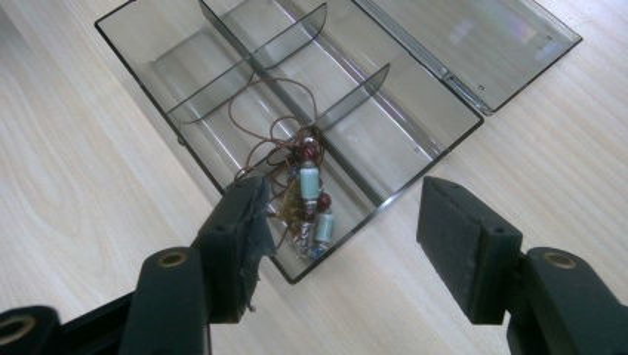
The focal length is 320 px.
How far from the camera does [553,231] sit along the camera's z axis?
18.9 cm

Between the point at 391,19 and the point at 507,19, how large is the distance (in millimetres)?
81

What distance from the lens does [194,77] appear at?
8.61 inches

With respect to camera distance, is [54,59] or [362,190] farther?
[54,59]

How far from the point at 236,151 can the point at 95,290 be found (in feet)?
0.376

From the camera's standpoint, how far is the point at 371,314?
17.8 centimetres

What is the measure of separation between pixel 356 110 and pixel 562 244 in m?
0.146

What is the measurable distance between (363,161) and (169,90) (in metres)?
0.139

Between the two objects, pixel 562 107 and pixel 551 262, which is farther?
pixel 562 107

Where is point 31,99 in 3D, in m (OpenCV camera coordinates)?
(-0.193, -0.054, 0.219)

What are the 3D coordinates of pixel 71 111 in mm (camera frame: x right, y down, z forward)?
(-163, -45, 216)

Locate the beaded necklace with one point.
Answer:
(307,194)

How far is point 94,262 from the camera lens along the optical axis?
0.189 m

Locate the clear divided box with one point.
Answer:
[184,61]

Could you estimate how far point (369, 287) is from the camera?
7.15 inches

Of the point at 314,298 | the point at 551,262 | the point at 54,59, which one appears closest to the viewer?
the point at 551,262

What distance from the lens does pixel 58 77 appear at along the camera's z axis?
22.3 centimetres

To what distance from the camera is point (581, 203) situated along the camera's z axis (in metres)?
0.193

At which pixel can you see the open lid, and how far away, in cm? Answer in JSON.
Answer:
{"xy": [476, 36], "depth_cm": 22.1}

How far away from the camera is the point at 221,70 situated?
0.220 meters
